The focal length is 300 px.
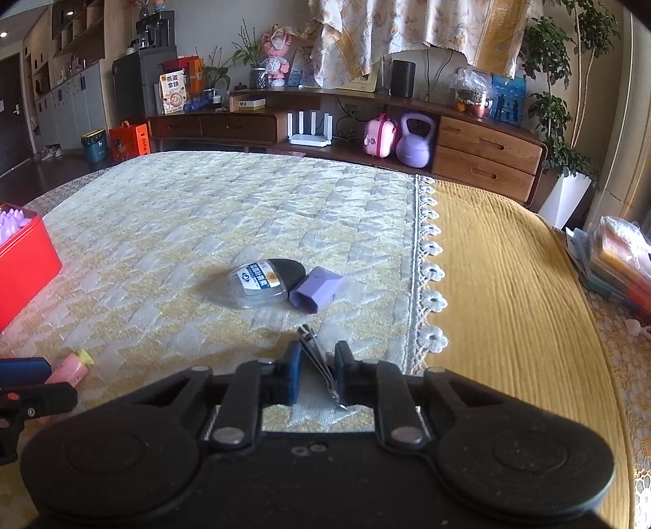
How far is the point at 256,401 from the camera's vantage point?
7.1 cm

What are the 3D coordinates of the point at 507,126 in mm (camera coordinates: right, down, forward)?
(906, -730, 1123)

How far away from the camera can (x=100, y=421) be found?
1.96 inches

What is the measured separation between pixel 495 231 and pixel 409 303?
17.3 cm

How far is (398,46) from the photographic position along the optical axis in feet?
3.76

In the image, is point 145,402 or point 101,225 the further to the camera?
point 101,225

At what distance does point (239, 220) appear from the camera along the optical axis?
0.938 ft

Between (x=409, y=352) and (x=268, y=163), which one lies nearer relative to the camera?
(x=409, y=352)

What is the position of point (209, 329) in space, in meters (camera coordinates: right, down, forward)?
(-0.070, 0.033, 0.183)

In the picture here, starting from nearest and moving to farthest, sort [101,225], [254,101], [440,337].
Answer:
[440,337] → [101,225] → [254,101]

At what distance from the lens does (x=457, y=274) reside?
23.4 centimetres

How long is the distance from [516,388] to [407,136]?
1400 mm

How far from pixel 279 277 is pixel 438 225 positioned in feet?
0.60

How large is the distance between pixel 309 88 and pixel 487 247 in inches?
62.72

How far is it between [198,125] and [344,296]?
6.374 feet

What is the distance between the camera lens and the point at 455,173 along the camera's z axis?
1.26 m

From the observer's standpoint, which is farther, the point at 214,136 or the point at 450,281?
the point at 214,136

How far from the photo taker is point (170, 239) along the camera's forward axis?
0.26 meters

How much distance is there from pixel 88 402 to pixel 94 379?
1.7cm

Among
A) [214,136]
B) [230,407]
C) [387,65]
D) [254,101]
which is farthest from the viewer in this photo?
[214,136]

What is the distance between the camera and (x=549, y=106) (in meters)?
0.95

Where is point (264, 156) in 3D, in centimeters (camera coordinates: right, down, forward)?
(-8.4, -18.5, 43.4)

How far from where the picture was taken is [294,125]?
1.59 metres
